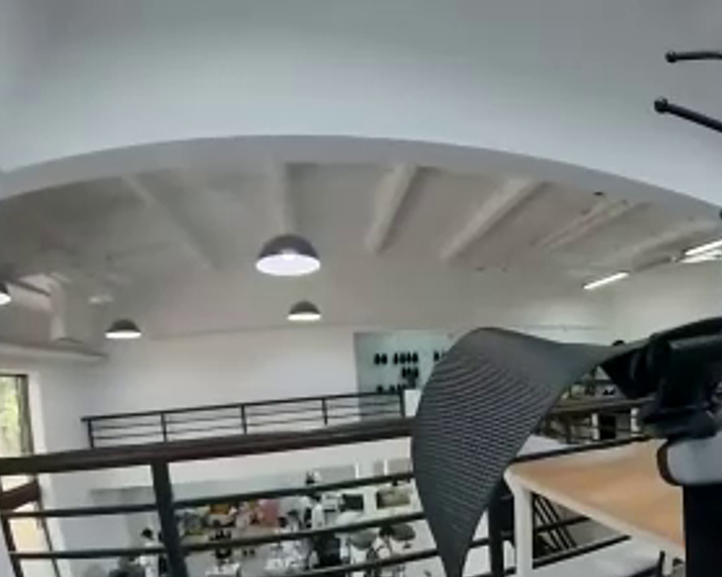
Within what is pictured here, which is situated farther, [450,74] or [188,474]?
[188,474]

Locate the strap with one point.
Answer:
(479, 414)

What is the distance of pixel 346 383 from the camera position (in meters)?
6.270

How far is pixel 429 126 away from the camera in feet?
5.548

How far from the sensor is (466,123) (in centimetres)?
171.9

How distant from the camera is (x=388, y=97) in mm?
1707

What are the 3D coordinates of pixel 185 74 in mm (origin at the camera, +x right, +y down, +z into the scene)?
(-757, -928, 1648)

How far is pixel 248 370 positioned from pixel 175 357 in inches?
44.02

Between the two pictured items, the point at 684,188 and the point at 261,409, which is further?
the point at 261,409

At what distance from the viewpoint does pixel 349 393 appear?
247.26 inches

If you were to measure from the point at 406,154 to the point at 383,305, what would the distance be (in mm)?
4725

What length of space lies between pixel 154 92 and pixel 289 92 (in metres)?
0.565

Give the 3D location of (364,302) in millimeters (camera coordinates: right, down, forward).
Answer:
(55, 221, 6358)

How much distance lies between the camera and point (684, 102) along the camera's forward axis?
2.043 m

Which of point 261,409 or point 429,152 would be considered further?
point 261,409

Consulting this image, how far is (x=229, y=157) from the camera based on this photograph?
1.688 metres

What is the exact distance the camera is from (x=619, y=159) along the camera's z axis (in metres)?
1.807

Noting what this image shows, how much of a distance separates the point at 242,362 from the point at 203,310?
38.35 inches
